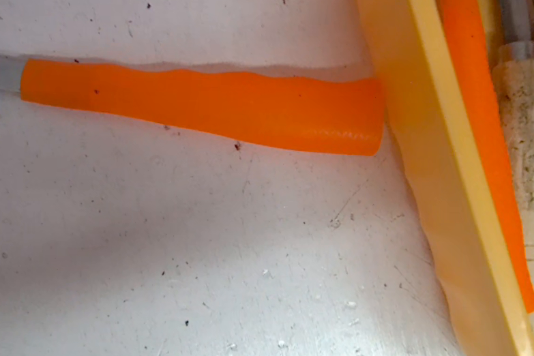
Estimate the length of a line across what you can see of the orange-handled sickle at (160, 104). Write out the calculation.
Physical size ≈ 14.5 cm
Opposite edges: (21, 97), (382, 117)
Apparent size = √((382 − 21)² + (117 − 97)²) = 362 px
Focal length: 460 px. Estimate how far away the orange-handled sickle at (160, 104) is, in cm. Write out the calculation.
Distance = focal length × physical size ÷ apparent size = 460 × 14.5 ÷ 362 = 18.4 cm
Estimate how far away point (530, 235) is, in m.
0.205
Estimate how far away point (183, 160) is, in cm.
19.4
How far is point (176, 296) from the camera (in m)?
0.193
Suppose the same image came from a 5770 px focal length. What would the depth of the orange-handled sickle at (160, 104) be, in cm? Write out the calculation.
Distance = focal length × physical size ÷ apparent size = 5770 × 14.5 ÷ 362 = 231.1 cm
